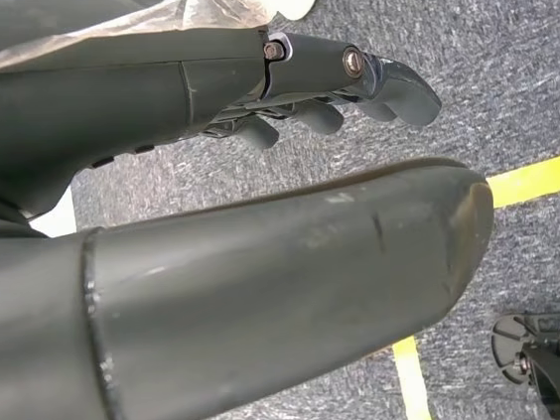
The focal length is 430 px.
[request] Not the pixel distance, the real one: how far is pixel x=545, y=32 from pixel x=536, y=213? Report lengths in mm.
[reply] Close to 240 mm.
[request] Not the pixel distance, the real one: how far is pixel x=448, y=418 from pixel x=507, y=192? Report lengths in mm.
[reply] Close to 346 mm.
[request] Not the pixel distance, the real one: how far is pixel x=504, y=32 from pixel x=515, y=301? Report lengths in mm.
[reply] Close to 372 mm.
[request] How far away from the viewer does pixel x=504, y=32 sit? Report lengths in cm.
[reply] Depth: 56.8 cm.
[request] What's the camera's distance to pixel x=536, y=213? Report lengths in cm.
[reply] That's 53.4 cm.
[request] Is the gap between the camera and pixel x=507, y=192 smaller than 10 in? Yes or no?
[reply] No.
